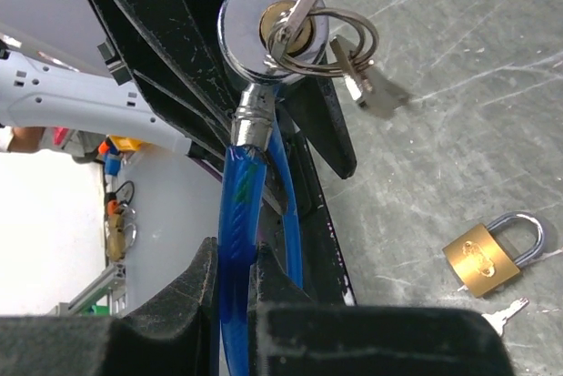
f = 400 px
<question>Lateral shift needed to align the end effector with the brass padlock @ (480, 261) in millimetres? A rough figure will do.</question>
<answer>183 mm to the right, approximately.</answer>
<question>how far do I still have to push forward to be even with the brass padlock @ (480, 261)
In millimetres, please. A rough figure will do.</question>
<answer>Looks like 82 mm.</answer>
